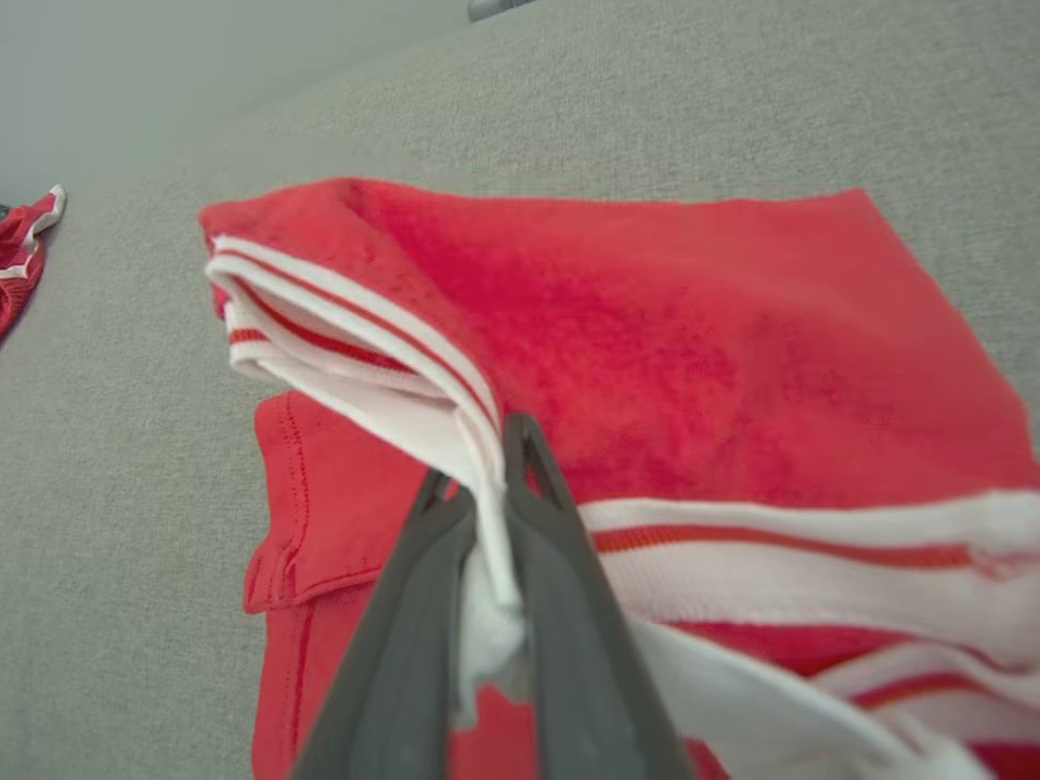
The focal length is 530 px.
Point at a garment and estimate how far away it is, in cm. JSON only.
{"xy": [728, 345], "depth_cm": 14.0}
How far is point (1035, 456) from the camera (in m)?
0.136
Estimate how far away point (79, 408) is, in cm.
30.4
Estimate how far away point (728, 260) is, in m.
0.158
